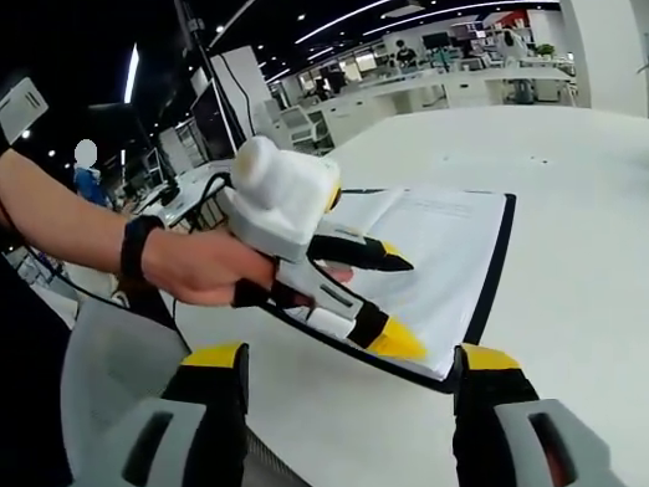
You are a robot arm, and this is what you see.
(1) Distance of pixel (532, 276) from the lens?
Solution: 0.215 m
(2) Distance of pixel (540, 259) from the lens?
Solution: 0.225 m
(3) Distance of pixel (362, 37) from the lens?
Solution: 4.544 m
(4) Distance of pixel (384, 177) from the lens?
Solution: 0.561 m
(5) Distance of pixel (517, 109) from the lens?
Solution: 0.657 m
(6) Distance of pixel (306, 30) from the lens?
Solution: 4.317 m
